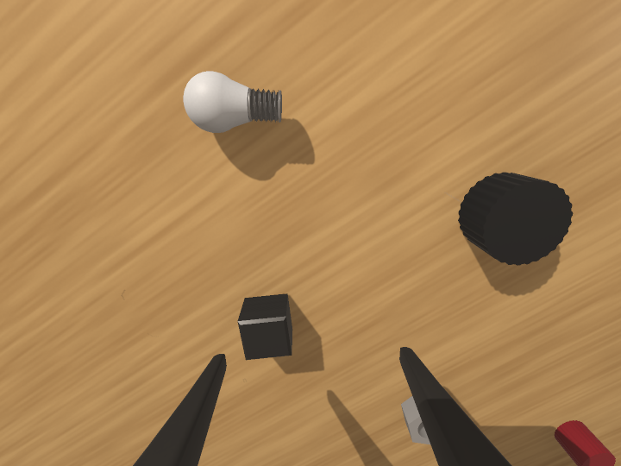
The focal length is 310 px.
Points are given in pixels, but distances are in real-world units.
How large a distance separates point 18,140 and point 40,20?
4.8 cm

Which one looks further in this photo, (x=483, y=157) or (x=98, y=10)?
(x=483, y=157)

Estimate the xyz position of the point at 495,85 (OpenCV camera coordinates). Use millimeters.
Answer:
(77, -61, 128)

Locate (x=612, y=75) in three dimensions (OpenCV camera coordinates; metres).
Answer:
(0.126, -0.066, 0.129)

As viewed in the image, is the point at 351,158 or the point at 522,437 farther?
the point at 522,437

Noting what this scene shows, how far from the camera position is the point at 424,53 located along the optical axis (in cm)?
12.3

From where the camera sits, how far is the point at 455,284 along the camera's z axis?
0.525ft

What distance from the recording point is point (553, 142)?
0.450 ft

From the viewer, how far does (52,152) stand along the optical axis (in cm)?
13.1

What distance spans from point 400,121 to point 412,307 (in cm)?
9.5

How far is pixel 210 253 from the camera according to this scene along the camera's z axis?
0.15 metres

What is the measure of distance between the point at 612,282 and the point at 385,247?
12.5cm

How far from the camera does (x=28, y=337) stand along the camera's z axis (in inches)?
6.37

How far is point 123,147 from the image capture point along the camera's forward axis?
13.1 centimetres

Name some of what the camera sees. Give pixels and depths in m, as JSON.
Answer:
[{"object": "cap", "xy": [515, 217], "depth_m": 0.126}, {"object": "cube", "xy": [266, 327], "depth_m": 0.139}, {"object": "bulb", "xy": [228, 103], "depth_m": 0.109}]

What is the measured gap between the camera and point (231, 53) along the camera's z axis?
121 mm

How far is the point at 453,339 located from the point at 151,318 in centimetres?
16.4
